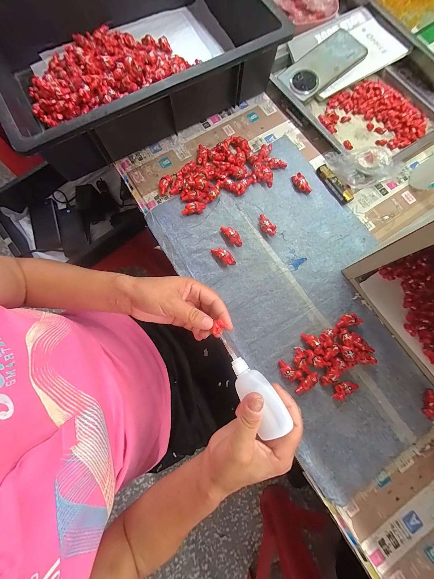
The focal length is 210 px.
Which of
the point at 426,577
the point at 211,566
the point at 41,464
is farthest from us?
the point at 211,566

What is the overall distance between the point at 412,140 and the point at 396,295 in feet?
0.969

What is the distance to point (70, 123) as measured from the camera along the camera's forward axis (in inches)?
11.33

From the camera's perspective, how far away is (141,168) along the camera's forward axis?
0.382 meters

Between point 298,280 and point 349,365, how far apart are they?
14.0 centimetres

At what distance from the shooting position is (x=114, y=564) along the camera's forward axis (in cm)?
24.9

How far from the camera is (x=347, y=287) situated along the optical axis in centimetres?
33.7

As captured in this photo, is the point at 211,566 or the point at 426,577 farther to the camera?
the point at 211,566

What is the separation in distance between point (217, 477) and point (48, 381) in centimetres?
18.8

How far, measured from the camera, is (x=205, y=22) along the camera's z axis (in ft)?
1.555

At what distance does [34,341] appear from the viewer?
19.4 centimetres

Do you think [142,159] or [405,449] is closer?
[405,449]

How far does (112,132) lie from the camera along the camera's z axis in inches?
12.56

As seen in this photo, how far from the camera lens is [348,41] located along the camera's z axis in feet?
1.326

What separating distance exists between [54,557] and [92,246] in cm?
52.8

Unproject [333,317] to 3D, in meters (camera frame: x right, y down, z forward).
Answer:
(0.179, 0.042, 0.328)

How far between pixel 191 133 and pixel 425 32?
20.54 inches

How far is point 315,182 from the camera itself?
14.77 inches

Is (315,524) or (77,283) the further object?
(315,524)

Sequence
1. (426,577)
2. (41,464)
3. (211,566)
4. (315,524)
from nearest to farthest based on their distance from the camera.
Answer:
(41,464) → (426,577) → (315,524) → (211,566)

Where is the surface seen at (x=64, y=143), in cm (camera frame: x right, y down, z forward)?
(-21.5, -20.5, 30.1)

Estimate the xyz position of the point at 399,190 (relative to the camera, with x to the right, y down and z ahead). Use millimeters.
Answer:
(321, -174, 376)

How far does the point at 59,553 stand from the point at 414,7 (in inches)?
39.69
